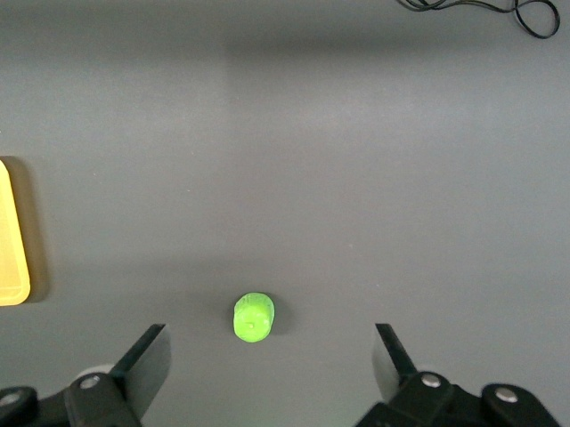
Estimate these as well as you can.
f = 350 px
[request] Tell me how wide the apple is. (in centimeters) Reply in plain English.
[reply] Just about 6.9 centimeters.
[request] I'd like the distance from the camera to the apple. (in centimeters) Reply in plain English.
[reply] About 56.2 centimeters from the camera.
